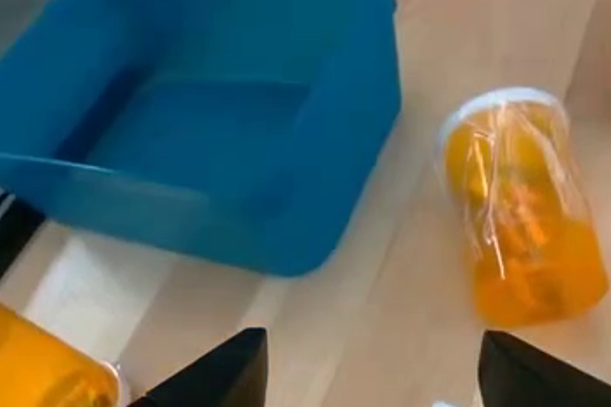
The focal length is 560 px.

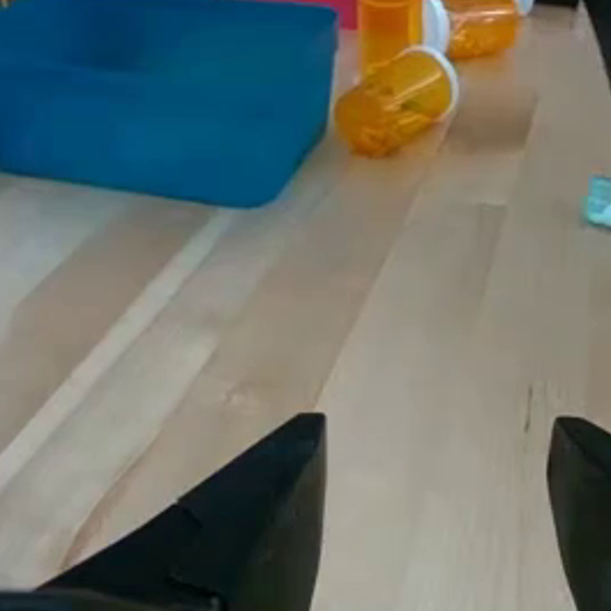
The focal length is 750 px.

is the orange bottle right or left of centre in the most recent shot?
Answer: right
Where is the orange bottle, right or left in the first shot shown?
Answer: right
